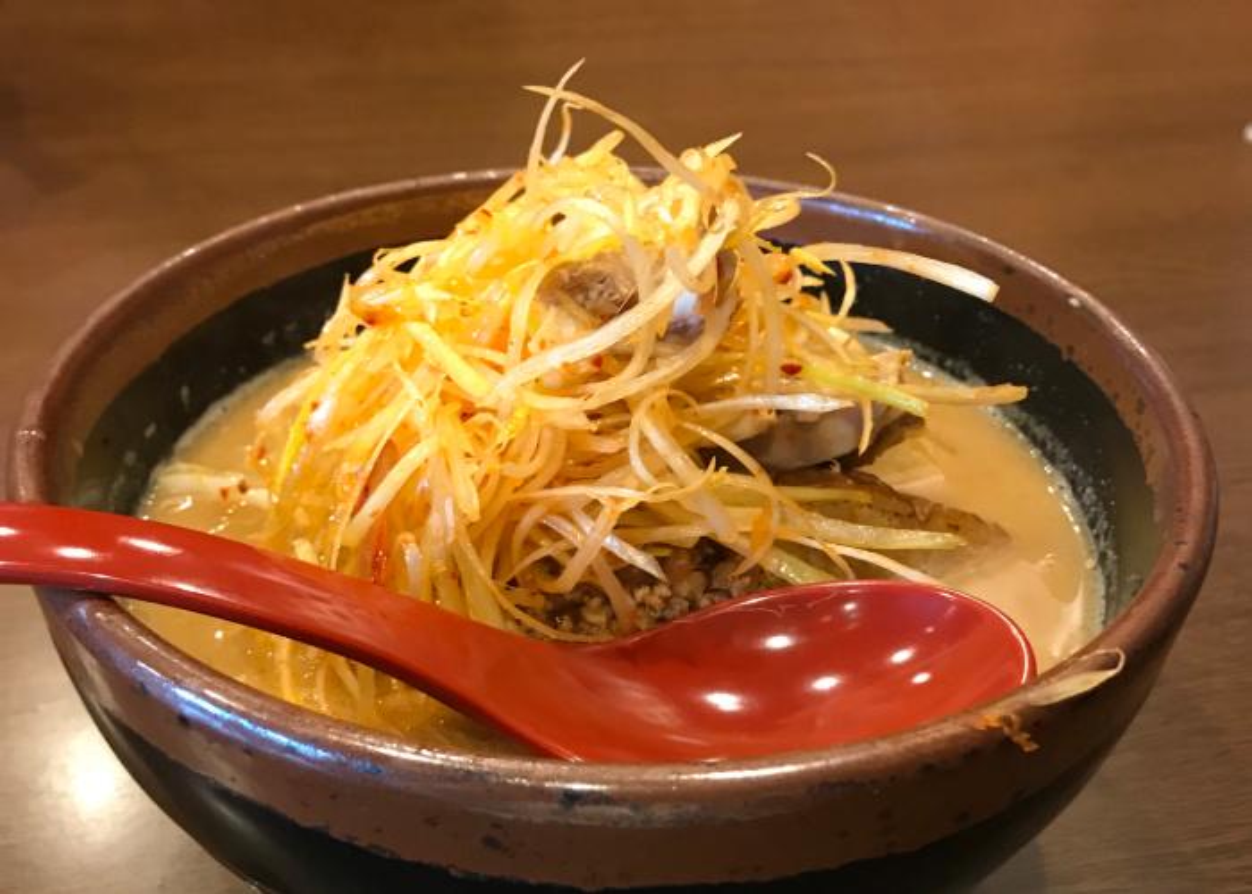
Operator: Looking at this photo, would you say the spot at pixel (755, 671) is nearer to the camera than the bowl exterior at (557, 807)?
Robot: no
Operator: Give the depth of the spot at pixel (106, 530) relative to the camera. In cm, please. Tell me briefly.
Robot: The spot at pixel (106, 530) lies at roughly 29.1 cm from the camera.
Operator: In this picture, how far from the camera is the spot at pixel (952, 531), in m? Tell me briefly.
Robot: The spot at pixel (952, 531) sits 0.364 m from the camera.
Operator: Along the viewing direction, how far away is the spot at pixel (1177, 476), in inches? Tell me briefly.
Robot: In this image, the depth of the spot at pixel (1177, 476) is roughly 12.9 in.
